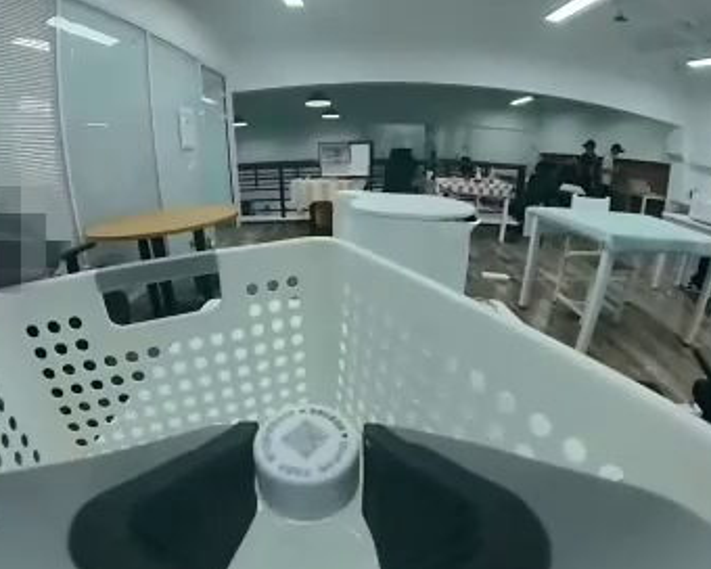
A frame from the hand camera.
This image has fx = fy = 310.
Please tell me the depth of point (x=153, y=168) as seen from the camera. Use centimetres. 250.3 cm
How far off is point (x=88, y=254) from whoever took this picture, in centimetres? 178.5 cm
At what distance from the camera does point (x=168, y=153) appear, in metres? 2.727 m
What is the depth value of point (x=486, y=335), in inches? 5.5 in
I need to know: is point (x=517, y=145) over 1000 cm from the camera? No
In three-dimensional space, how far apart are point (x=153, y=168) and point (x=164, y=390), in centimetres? 312.1 cm
